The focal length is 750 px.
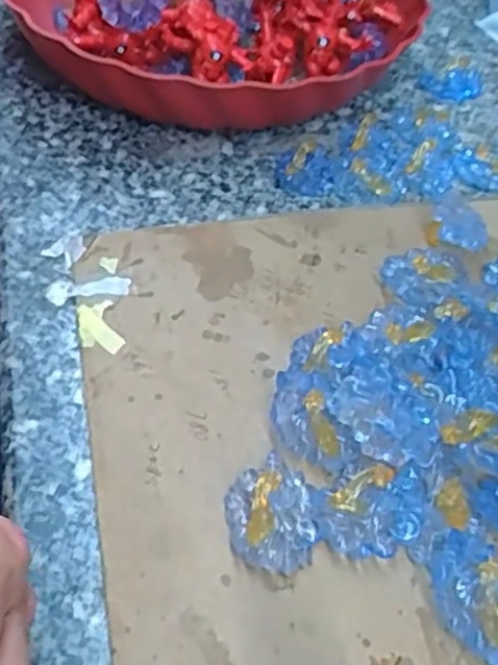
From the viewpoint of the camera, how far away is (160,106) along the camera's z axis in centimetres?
36.2

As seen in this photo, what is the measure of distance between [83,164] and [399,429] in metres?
0.20

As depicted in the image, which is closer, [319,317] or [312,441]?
[312,441]

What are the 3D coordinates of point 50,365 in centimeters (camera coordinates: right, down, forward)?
(-7.8, 1.3, 29.3)

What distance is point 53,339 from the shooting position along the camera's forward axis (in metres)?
0.30

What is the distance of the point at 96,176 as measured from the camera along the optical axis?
36.2 cm

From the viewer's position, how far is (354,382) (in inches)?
10.87

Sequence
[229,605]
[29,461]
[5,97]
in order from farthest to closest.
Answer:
1. [5,97]
2. [29,461]
3. [229,605]

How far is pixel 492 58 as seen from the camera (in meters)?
0.48

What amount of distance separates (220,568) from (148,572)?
2.3cm

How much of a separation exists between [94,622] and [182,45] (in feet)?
0.89

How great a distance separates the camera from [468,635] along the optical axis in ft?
0.77

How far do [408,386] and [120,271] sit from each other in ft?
0.42

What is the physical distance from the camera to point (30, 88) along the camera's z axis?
0.40 metres

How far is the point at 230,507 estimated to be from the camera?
25.9cm

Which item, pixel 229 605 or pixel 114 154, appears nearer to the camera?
pixel 229 605

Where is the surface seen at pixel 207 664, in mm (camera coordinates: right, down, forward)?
(-13, 97, 232)

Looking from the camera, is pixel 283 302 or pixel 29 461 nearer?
pixel 29 461

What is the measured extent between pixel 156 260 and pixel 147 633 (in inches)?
5.95

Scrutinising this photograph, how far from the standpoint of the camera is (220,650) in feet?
0.77

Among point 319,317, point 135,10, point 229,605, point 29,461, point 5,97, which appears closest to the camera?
point 229,605

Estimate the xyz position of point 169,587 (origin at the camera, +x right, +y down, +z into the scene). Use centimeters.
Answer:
(-2.5, 7.9, 24.4)

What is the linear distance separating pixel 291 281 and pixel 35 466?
13.0cm
